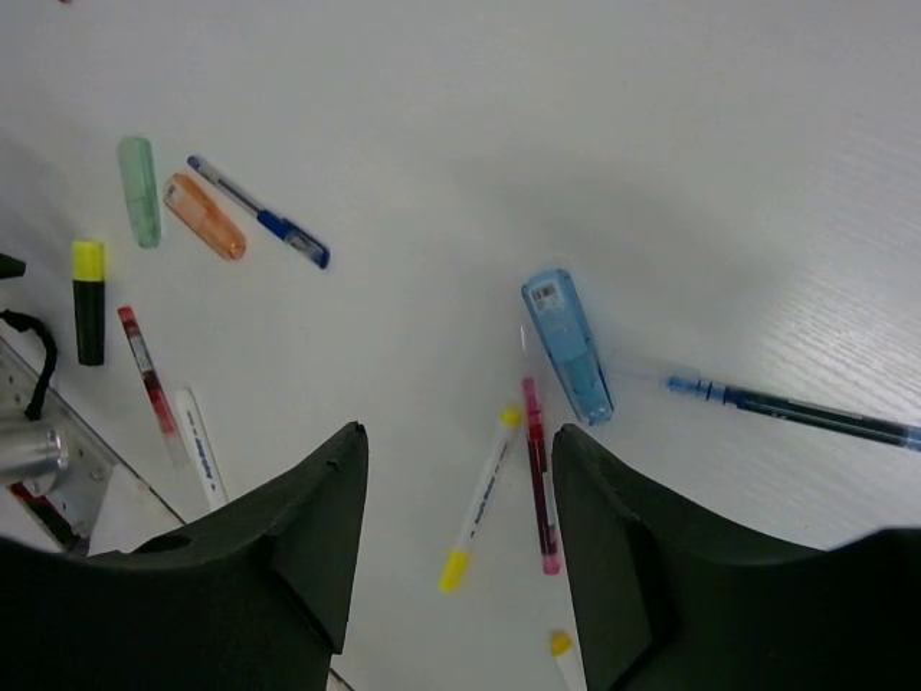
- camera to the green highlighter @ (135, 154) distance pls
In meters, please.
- 0.432 m
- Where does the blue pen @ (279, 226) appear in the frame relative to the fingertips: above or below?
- above
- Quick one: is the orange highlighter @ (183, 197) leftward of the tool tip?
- yes
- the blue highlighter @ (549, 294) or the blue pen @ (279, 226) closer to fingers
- the blue highlighter
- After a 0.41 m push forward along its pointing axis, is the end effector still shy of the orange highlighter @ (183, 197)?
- no
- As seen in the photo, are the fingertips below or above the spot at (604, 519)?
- above
